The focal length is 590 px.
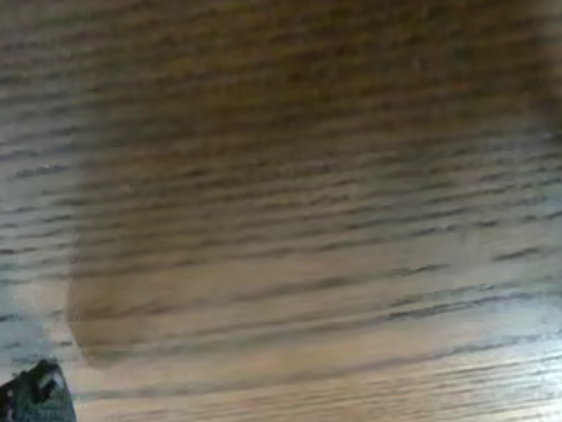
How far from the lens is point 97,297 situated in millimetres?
99

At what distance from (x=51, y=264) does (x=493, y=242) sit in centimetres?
6.7

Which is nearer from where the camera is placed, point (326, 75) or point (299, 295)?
point (326, 75)

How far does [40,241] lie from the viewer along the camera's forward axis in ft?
0.306

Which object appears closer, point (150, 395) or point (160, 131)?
point (160, 131)

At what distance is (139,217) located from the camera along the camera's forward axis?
8.9cm

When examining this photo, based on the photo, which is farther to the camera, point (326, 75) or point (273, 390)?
point (273, 390)

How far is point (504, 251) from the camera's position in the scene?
0.087m

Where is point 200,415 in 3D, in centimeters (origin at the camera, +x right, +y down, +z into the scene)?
(-1.4, 3.8, 11.3)

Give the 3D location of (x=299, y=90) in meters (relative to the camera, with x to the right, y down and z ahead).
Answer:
(0.003, -0.016, 0.075)

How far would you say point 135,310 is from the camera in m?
0.099

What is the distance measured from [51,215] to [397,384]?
6.3cm

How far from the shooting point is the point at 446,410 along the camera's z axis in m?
0.107

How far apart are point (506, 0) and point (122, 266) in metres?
0.067

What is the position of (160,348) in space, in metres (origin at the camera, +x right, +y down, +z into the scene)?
(-0.020, 0.023, 0.104)

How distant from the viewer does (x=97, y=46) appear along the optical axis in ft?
0.246

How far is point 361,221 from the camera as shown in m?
0.086

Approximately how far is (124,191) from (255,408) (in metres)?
0.049

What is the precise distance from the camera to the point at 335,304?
9.5 centimetres

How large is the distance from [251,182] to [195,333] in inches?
1.24
